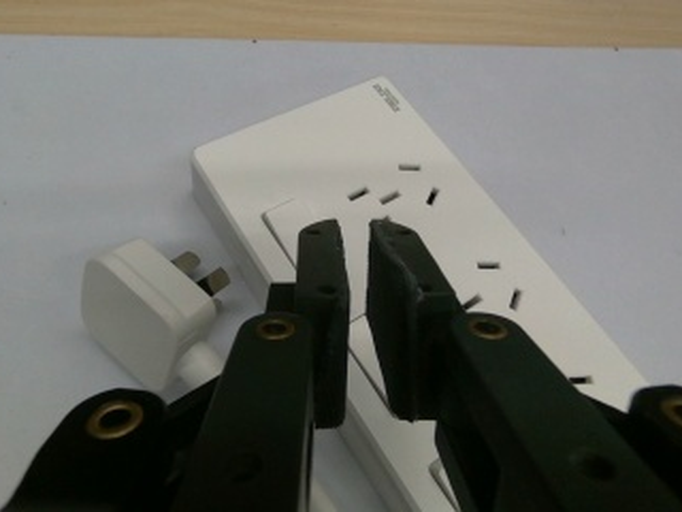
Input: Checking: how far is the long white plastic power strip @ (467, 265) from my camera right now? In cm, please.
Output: ~15 cm
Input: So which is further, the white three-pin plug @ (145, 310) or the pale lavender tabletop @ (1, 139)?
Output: the pale lavender tabletop
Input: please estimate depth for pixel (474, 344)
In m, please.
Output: ~0.07 m
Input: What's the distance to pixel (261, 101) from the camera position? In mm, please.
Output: ~200 mm
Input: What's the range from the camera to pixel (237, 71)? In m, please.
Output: ~0.21 m
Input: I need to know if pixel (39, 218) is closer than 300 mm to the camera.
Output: yes
